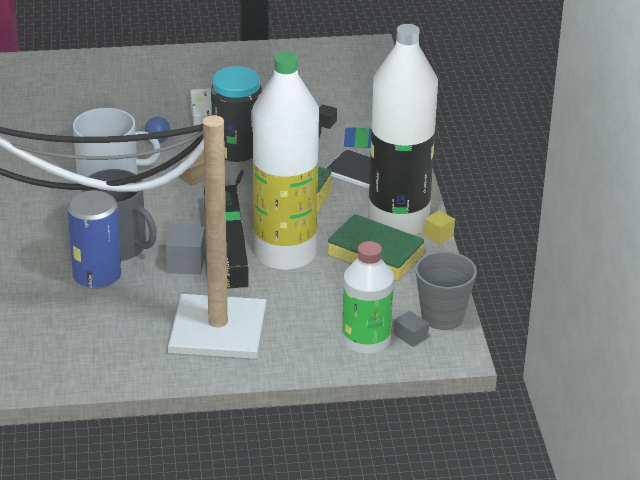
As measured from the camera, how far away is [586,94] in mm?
2902

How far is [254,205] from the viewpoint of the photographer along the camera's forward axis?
2.44 metres

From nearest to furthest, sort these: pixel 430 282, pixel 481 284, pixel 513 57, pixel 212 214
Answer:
pixel 212 214 < pixel 430 282 < pixel 481 284 < pixel 513 57

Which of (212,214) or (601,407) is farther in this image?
(601,407)

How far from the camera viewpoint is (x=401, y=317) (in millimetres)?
2341

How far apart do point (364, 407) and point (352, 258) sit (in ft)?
3.30

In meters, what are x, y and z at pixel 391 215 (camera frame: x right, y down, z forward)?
(0.101, -0.034, 2.508)

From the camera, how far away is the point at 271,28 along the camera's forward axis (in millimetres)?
4610

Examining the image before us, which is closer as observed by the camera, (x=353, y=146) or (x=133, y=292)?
(x=133, y=292)

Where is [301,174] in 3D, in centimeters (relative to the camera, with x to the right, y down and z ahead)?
(-2.5, -8.7, 237.6)

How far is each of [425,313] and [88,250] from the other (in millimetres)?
456

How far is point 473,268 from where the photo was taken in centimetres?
234.2

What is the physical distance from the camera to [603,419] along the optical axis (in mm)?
2918

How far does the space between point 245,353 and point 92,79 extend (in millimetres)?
742

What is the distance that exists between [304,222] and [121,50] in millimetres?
662

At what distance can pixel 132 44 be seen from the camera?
178.45 inches

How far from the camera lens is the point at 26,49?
14.779ft
